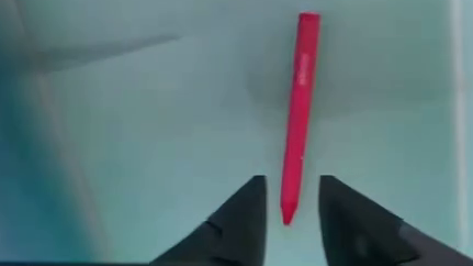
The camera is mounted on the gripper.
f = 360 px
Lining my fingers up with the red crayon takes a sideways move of 0.5 cm to the right.
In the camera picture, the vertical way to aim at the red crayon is up.
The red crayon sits 12.8 cm from the camera.
